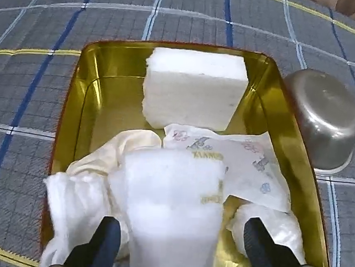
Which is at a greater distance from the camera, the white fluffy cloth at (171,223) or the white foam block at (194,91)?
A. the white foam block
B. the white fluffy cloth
A.
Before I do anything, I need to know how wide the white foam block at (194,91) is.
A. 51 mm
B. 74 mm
B.
